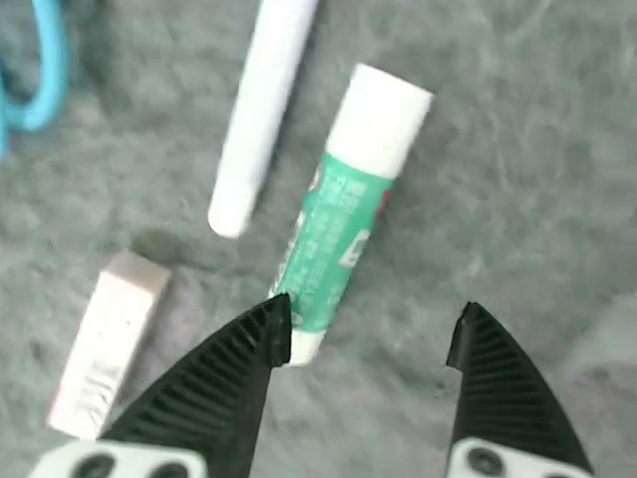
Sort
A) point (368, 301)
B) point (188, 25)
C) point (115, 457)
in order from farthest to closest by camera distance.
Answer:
1. point (368, 301)
2. point (188, 25)
3. point (115, 457)

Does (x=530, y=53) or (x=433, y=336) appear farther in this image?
(x=433, y=336)

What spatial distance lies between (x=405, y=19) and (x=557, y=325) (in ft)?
0.326

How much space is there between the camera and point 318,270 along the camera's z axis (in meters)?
0.120

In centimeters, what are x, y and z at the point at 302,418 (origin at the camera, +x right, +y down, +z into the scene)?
(-0.9, 6.1, 15.4)

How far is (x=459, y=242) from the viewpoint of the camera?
5.13 inches

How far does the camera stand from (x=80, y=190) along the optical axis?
12.9 cm

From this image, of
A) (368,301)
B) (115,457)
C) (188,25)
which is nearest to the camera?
(115,457)

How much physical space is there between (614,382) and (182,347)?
0.459 ft

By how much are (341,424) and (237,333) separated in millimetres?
65

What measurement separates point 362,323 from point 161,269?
6.4 centimetres

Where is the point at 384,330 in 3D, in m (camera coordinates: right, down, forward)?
(0.018, 0.028, 0.141)

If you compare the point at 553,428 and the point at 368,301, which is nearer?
the point at 553,428

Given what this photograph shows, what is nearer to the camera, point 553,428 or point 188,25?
point 553,428

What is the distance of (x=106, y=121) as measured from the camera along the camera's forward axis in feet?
0.402

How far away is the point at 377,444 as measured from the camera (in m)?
0.157

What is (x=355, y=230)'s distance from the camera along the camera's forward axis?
0.383 feet

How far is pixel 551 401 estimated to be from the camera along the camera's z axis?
9.0 centimetres

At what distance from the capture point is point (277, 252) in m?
0.133

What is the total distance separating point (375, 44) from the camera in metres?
0.113

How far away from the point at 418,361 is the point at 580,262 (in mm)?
57

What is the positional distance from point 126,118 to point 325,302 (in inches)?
2.90

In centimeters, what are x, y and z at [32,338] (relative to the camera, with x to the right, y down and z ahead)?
(-9.6, 3.2, 14.7)
